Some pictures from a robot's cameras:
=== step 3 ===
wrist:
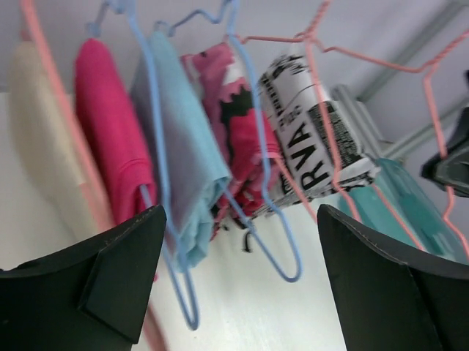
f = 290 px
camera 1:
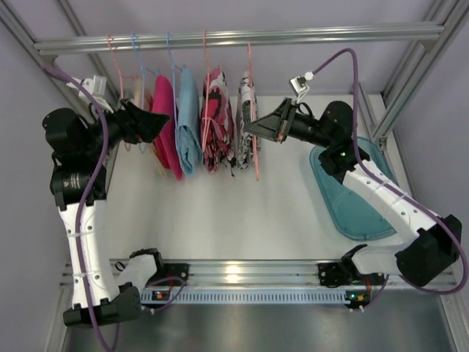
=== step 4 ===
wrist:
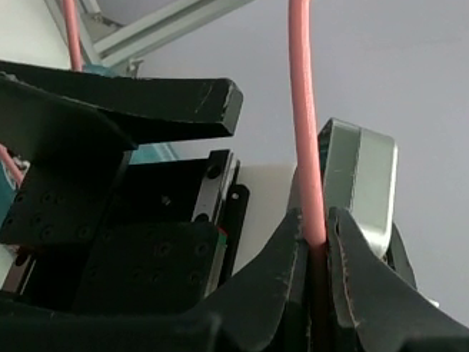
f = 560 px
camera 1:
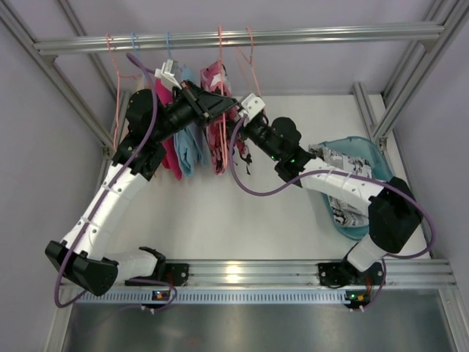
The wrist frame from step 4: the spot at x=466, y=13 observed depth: 0.691 m
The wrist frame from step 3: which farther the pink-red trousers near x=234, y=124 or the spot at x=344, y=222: the pink-red trousers near x=234, y=124
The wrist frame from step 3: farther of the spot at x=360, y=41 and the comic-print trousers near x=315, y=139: the spot at x=360, y=41
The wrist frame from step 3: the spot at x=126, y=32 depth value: 0.581 m
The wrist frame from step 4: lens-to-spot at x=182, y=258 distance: 0.189 m
